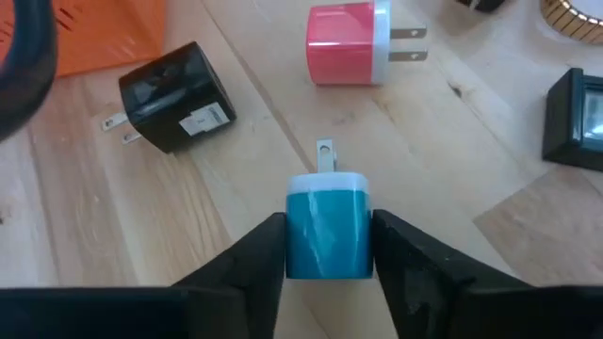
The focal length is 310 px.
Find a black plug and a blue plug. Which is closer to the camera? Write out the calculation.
Black plug: pixel (174, 94), depth ≈ 12.3 cm
Blue plug: pixel (328, 231), depth ≈ 9.5 cm
Depths: 9.5 < 12.3
Closer to the camera: blue plug
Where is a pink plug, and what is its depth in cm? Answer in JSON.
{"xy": [348, 44], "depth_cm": 12.5}
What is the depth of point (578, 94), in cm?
11.5
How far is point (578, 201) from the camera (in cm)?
11.4
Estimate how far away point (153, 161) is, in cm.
15.0
